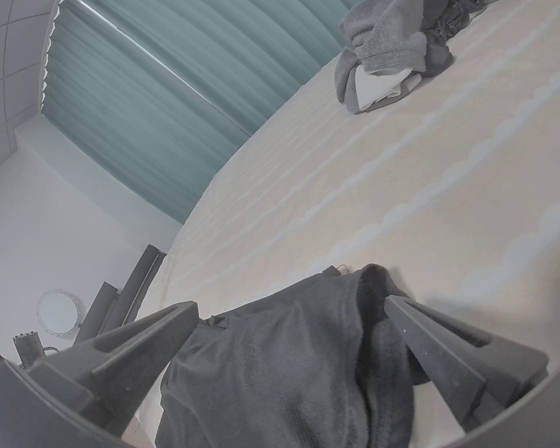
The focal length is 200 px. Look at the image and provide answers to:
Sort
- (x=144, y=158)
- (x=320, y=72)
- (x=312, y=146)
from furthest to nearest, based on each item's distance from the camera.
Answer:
1. (x=144, y=158)
2. (x=320, y=72)
3. (x=312, y=146)

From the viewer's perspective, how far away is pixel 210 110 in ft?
4.889

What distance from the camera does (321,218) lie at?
22.5 cm

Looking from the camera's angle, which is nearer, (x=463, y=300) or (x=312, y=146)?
(x=463, y=300)

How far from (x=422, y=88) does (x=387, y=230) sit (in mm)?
206

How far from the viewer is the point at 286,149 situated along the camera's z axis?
19.01 inches

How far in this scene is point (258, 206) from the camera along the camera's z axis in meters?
0.403

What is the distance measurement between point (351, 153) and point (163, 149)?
210.0cm

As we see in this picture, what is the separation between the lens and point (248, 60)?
1183mm

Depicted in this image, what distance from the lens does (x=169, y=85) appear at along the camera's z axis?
1338 millimetres

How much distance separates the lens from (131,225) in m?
2.154

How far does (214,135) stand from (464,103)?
1828mm

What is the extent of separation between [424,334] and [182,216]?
2.793 meters

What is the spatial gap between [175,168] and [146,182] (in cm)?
51.0

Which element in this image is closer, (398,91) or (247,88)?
(398,91)

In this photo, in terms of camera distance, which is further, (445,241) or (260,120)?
(260,120)

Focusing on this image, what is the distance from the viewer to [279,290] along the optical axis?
0.210 meters

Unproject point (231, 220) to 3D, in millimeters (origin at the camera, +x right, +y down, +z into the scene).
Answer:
(-117, -6, 489)

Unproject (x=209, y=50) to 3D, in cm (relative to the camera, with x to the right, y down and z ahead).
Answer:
(-53.3, -124.3, 113.3)

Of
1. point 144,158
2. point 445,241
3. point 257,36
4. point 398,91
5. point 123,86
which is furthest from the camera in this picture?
point 144,158

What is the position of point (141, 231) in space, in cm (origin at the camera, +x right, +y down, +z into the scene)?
(-167.1, 12.4, 222.6)

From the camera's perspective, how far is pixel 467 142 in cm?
11.9

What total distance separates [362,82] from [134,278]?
2.590 meters
